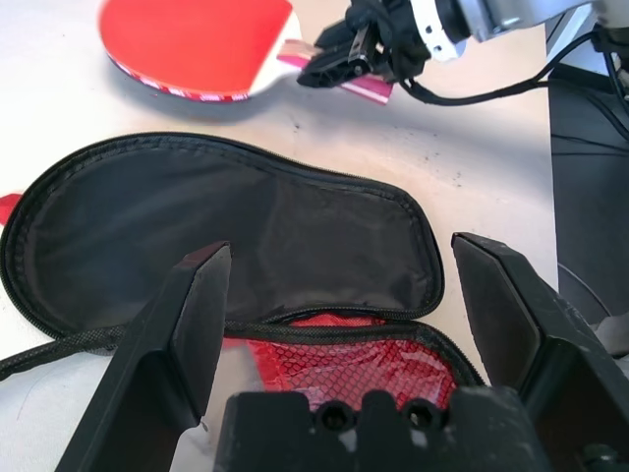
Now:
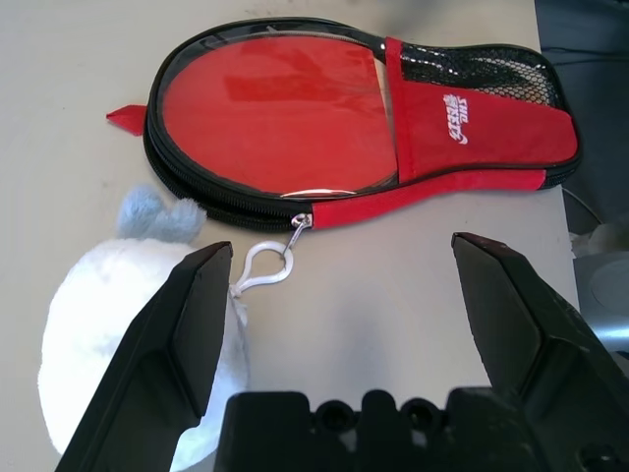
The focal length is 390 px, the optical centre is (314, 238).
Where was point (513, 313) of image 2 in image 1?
on the gripper
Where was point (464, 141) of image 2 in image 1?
hidden
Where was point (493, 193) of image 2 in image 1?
hidden
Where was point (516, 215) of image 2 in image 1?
hidden
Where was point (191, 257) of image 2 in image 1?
on the gripper
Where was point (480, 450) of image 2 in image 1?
on the gripper
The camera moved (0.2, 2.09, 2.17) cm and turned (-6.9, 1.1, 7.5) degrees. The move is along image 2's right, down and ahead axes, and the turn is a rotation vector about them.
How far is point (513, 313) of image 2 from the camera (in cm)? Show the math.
In image 1: it moves with the camera, so can't triangulate
Depth by eye ≈ 8.6 cm
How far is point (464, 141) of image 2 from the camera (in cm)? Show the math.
In image 1: hidden, so can't triangulate
Depth by eye ≈ 24.7 cm
